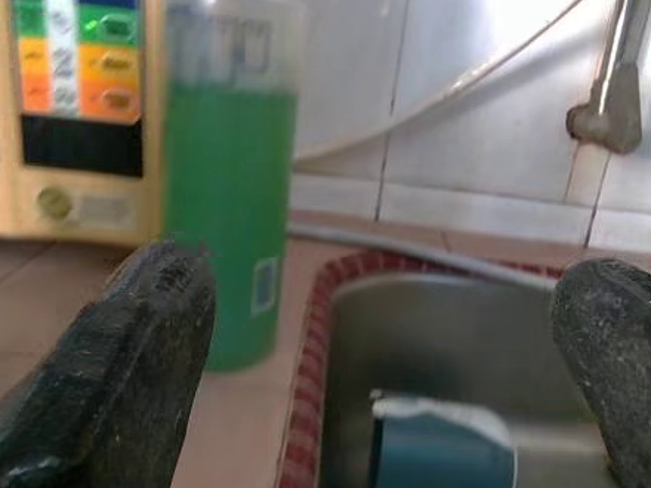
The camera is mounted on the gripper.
The photo places the point at (x=376, y=312) at a depth of 0.440 metres.
Between the point at (x=573, y=151) and the point at (x=28, y=187), the one lying at greater depth is the point at (x=573, y=151).
The point at (x=486, y=197) appears at a camera distance of 0.521 metres.
In camera coordinates, the point at (x=528, y=448) has a depth of 0.488 metres.
In camera coordinates, the point at (x=372, y=237) has a depth of 0.464 metres.
The point at (x=231, y=358) appears at a camera distance of 0.290 metres.
The point at (x=573, y=151) and the point at (x=376, y=312) sit about 0.228 metres from each other.
The vector from the point at (x=28, y=187) to the point at (x=486, y=197) has a length of 0.358 metres.
